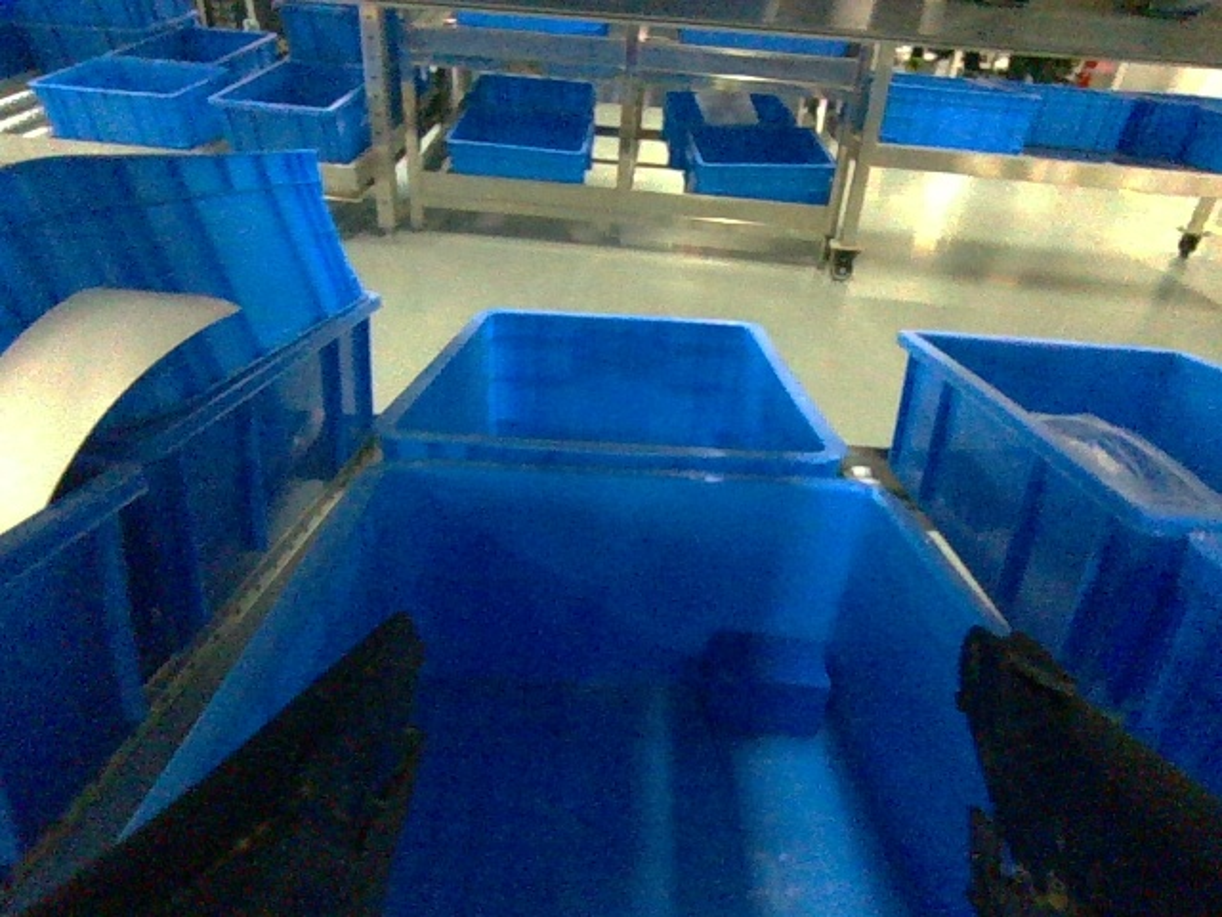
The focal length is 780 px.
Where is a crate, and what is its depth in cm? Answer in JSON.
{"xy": [531, 386], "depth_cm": 91.8}
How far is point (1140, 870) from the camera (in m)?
0.066
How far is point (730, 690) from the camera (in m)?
0.486
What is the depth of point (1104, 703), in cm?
50.4
